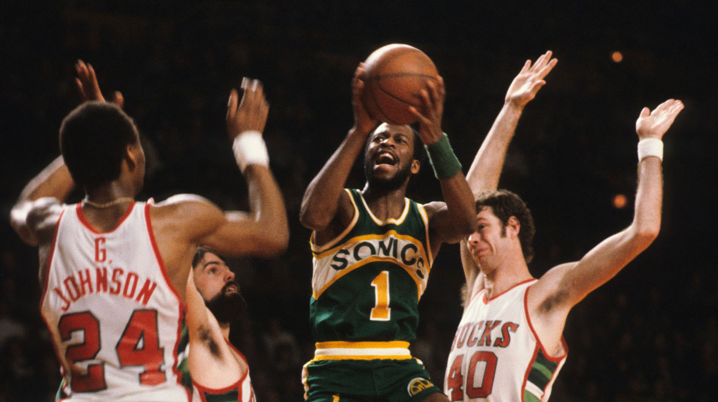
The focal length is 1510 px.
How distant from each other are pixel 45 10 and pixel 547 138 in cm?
845

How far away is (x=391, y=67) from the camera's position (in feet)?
23.2

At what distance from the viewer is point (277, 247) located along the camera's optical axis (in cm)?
527

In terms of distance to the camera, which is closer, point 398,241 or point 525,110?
point 398,241

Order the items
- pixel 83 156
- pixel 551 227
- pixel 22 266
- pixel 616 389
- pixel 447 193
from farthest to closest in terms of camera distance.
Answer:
pixel 551 227 > pixel 616 389 > pixel 22 266 > pixel 447 193 > pixel 83 156

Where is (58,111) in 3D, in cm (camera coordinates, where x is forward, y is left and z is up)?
(1703, 338, 101)

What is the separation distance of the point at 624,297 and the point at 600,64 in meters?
7.49

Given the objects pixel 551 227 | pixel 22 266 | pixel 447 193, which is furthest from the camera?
pixel 551 227

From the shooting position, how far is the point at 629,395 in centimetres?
1814

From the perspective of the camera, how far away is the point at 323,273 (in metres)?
7.67

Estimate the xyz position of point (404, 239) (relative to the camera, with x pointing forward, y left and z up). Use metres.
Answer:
(7.77, -0.23, -0.20)

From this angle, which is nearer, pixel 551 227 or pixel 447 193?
pixel 447 193

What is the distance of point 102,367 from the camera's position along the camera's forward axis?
5.06 m

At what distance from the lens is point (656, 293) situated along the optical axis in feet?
67.6

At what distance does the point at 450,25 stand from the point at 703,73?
198 inches

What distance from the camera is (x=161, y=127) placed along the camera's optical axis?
17.9m

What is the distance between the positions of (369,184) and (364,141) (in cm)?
92

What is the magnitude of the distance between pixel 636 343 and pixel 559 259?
1.91 metres

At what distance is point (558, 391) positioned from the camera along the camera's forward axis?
17.5 metres

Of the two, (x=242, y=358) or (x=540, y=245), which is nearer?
(x=242, y=358)

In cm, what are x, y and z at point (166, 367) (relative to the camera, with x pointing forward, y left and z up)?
(519, 66, -57)

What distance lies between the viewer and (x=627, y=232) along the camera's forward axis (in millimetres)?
7691

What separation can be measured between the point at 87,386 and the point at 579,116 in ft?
66.2
